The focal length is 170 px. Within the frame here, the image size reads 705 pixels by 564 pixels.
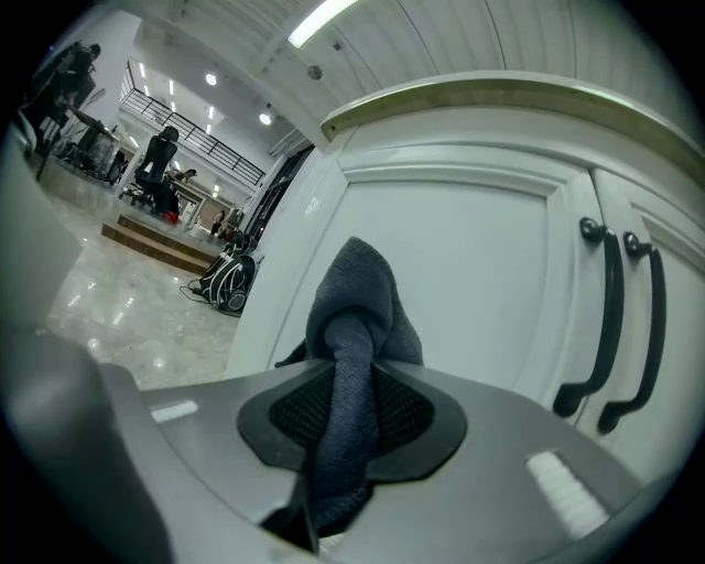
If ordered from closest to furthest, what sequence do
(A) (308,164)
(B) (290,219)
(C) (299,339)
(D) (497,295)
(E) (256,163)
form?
1. (D) (497,295)
2. (C) (299,339)
3. (B) (290,219)
4. (A) (308,164)
5. (E) (256,163)

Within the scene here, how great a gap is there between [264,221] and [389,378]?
483.5 cm

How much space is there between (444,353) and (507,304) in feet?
0.148

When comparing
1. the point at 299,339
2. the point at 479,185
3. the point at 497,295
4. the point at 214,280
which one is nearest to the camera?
the point at 497,295

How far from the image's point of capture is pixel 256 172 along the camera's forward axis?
186.69 inches

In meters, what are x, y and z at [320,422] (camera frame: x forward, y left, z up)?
(0.076, 0.022, -0.084)

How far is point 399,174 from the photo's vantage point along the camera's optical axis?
5.50 inches

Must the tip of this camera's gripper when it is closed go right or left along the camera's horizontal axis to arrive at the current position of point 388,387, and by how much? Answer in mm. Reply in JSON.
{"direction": "right", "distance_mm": 23}

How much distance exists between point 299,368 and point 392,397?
0.053 meters

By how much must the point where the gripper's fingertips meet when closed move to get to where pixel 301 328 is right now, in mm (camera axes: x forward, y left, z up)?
(37, 44, 6)

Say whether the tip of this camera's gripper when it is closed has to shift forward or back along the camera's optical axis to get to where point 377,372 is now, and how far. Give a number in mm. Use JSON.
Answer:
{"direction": "back", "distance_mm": 20}

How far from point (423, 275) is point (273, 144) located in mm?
6890

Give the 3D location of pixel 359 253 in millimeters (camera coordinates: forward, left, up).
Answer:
(105, -2, 15)

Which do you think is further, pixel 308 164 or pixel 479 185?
pixel 308 164

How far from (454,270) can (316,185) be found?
0.658 feet

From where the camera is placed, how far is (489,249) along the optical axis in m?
0.086

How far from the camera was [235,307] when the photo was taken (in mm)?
962

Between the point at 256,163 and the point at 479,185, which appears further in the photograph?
the point at 256,163

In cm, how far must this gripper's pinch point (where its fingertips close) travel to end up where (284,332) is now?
8.2

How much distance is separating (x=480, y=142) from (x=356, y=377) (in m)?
0.212

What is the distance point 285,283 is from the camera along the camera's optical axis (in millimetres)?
172

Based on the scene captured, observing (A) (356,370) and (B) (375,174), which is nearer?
(A) (356,370)

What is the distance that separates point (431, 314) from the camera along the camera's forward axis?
9.4 cm

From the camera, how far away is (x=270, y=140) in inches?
165.86

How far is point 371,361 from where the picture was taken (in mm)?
93

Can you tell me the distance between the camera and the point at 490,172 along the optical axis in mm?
94

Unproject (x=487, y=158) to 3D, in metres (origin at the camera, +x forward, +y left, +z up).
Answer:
(0.097, -0.107, 0.098)
